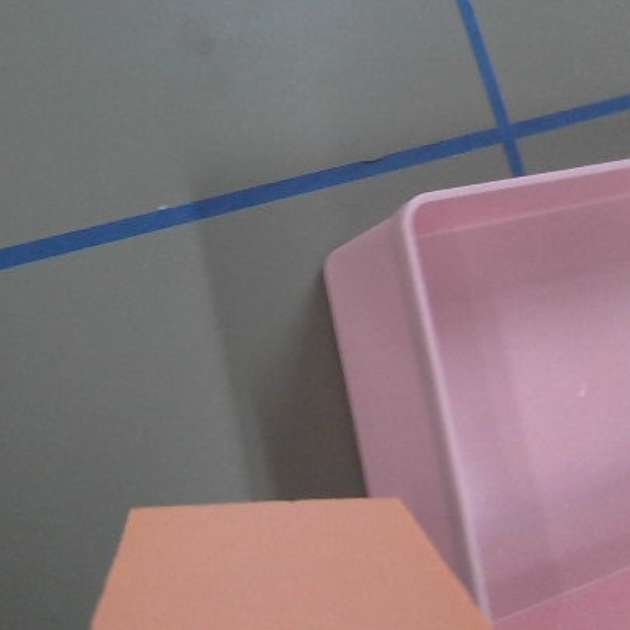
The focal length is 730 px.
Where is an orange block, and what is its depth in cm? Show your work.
Location: (346, 574)
Opposite edges: (110, 575), (452, 575)
Size in the image = 452 - 110 = 342 px
True size: about 5.7 cm
Depth = focal length * true size / size in the image = 730 * 5.7 / 342 = 12.2 cm
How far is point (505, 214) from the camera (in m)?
0.43
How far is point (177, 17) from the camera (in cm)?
40.2
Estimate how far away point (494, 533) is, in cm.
41.5
